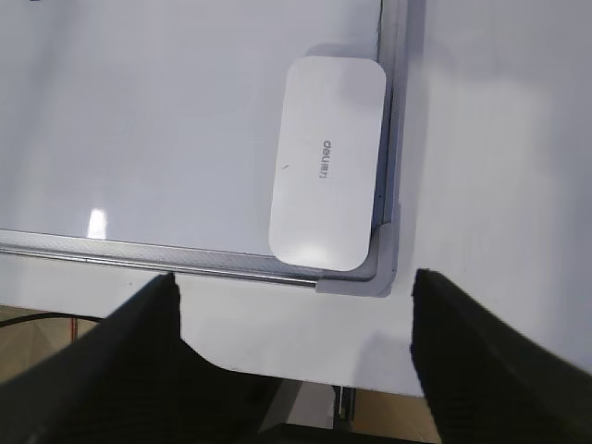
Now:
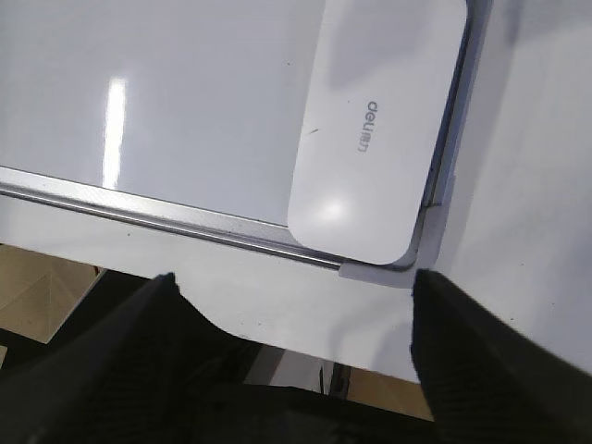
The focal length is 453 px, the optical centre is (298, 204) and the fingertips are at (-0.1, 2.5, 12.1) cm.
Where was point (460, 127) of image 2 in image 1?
[396, 165]
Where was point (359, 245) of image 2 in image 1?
[328, 256]
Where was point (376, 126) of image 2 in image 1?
[332, 157]
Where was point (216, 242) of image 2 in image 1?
[206, 275]
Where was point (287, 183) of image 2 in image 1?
[266, 219]
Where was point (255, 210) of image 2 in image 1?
[242, 245]
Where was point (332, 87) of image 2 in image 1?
[295, 132]
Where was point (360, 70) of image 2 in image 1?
[314, 119]
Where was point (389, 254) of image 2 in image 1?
[354, 259]
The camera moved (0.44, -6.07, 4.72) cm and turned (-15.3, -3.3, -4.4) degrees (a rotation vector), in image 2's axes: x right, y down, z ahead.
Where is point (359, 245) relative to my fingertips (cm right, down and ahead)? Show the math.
In image 1: (328, 256)
Lens distortion: small
Without the rotation = (328, 256) rotated by (15.3, 3.3, 4.4) degrees = (355, 138)
Disparity in y = 138 - 245 = -107 px
Pixels from centre = 138 - 204 = -66 px
Depth = (focal length * move down - pixels from centre * move ahead) / disparity = (453 * (-6.07) - (-66) * 4.72) / (-107) = (-2749.71 - (-311.52)) / (-107) = -2438.19 / (-107) = 22.8 cm
Right of the camera = (x - centre x) * depth / focal length = (359 - 298) * 22.8 / 453 = 3.1 cm
Down from the camera = (y - centre y) * depth / focal length = (245 - 204) * 22.8 / 453 = 2.1 cm
From the fingertips = (right, down, depth) - fingertips = (3.1, 2.1, 22.8) - (-0.1, 2.5, 12.1) = (3.2, -0.4, 10.7) cm
If I closed now, would that point be between the fingertips? no
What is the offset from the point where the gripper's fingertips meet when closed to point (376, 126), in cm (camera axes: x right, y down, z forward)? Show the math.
In image 1: (332, 157)
Lens distortion: small
Without the rotation = (332, 157) rotated by (15.3, 3.3, 4.4) degrees = (370, 32)
Disparity in y = 32 - 126 = -94 px
Pixels from centre = 32 - 204 = -172 px
Depth = (focal length * move down - pixels from centre * move ahead) / disparity = (453 * (-6.07) - (-172) * 4.72) / (-94) = (-2749.71 - (-811.84)) / (-94) = -1937.87 / (-94) = 20.6 cm
Right of the camera = (x - centre x) * depth / focal length = (376 - 298) * 20.6 / 453 = 3.5 cm
Down from the camera = (y - centre y) * depth / focal length = (126 - 204) * 20.6 / 453 = -3.5 cm
From the fingertips = (right, down, depth) - fingertips = (3.5, -3.5, 20.6) - (-0.1, 2.5, 12.1) = (3.6, -6.0, 8.5) cm
If I closed now, would that point be between the fingertips? no
